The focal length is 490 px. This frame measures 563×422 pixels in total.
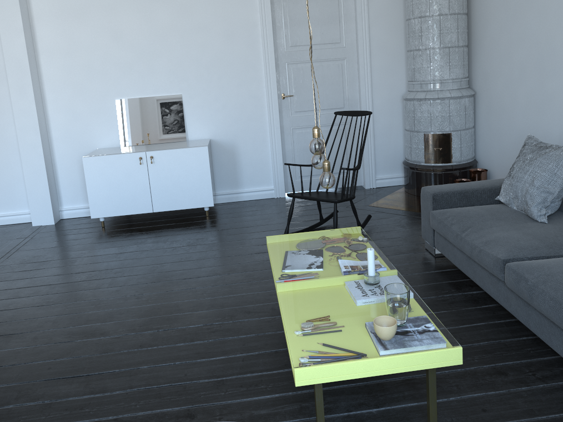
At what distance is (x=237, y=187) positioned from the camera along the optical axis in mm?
5471

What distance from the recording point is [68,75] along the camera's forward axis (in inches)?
195

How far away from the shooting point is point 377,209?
15.7 feet

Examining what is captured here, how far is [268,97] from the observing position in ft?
17.1

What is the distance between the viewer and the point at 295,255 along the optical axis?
9911mm

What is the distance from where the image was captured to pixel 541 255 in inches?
101

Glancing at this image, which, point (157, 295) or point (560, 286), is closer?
point (560, 286)

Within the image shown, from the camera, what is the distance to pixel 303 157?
217 inches

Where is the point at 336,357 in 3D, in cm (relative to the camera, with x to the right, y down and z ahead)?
(111, 292, 1026)

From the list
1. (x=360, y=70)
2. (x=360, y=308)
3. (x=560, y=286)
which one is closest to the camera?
(x=560, y=286)

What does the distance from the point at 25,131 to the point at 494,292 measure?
450 cm

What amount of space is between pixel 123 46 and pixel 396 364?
4.38 meters

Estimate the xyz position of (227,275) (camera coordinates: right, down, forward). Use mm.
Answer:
(-381, 456, 3560)

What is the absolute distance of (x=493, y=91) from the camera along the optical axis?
4570 mm

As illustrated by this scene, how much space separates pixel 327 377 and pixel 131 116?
4.10 metres

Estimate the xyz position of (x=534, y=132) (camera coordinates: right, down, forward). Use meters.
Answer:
(2.12, -0.66, 4.04)

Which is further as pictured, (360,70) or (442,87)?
(360,70)

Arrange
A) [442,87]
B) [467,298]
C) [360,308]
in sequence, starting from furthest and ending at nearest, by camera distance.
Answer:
[360,308], [442,87], [467,298]

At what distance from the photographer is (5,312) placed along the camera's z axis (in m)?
3.28

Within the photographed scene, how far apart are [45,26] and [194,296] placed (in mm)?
3422

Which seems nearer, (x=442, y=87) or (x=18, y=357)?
(x=18, y=357)

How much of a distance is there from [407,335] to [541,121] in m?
7.64

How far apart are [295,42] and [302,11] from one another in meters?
0.34
